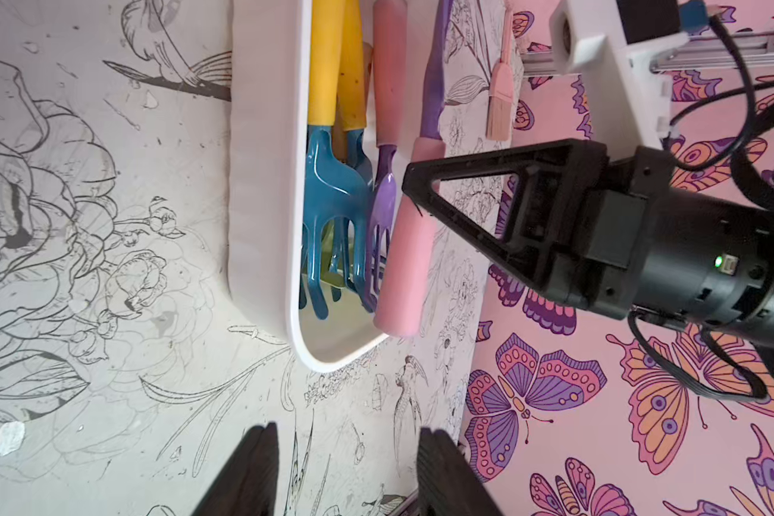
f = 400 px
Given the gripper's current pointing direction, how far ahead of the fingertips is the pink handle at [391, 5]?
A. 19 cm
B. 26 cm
B
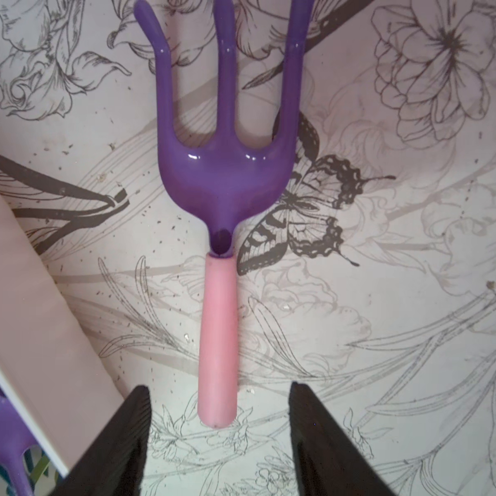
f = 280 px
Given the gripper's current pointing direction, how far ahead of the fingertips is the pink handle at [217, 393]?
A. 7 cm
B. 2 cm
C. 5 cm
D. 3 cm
C
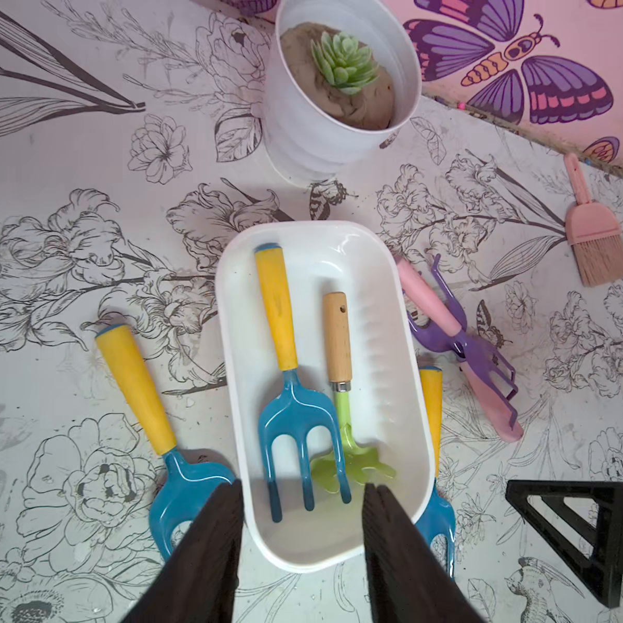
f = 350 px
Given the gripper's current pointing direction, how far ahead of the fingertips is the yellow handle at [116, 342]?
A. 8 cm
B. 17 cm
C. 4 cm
B
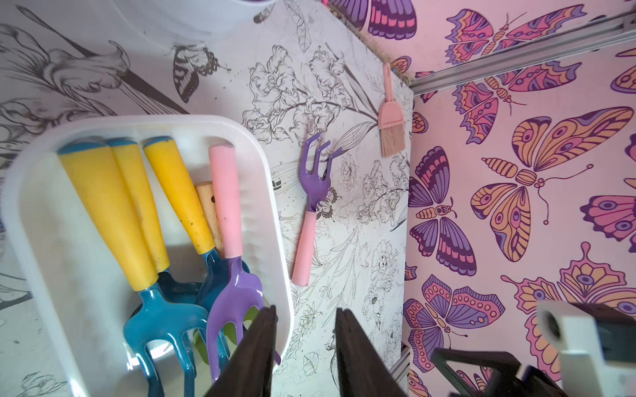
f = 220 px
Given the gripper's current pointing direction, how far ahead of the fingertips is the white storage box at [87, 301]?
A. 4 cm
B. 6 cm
B
